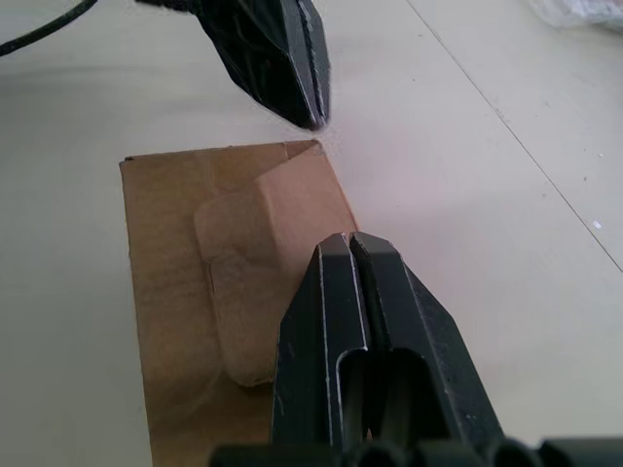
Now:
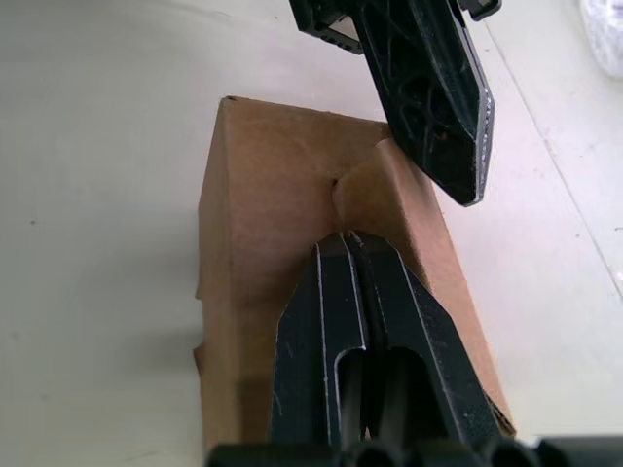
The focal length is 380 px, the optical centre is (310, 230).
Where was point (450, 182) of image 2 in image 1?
moved
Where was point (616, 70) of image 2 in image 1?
[561, 20]
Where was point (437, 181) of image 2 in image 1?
moved
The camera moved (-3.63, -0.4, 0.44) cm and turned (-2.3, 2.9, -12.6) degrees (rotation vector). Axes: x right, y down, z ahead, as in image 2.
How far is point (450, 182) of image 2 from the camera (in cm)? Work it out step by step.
In image 1: it moved, so can't triangulate
Depth ≈ 10.7 cm
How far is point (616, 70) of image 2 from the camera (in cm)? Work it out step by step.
In image 1: (561, 20)
Lens distortion: too large to triangulate
Depth ≈ 37.9 cm
